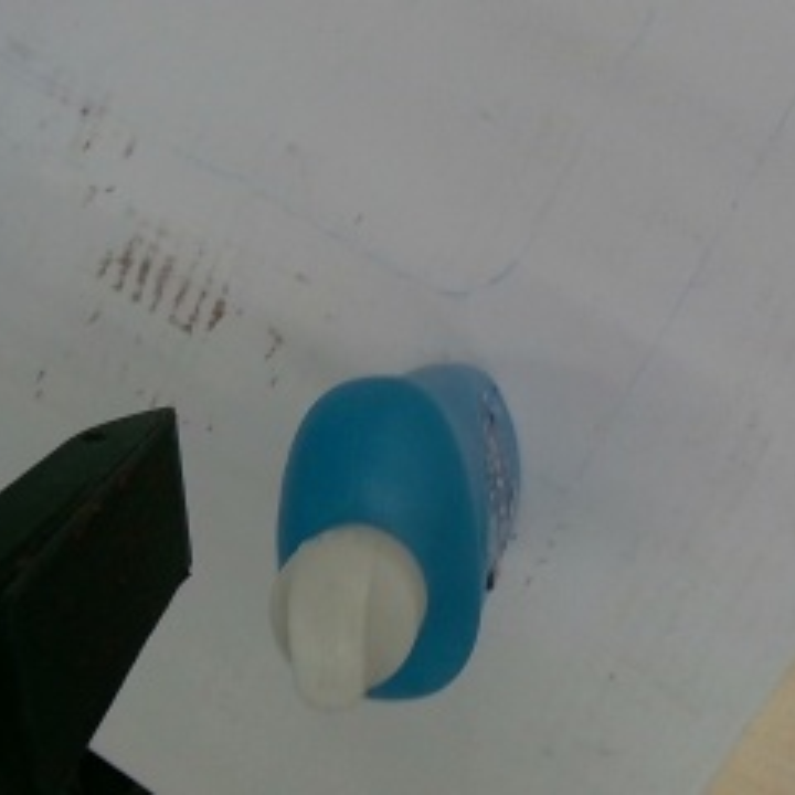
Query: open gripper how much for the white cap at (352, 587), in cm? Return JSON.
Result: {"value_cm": 3.2}
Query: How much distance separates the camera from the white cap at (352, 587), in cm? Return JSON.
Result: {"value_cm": 14.7}
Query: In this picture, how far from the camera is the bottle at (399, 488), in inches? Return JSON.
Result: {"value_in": 6.7}
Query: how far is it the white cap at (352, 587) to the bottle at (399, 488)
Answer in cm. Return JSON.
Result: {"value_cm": 3.0}
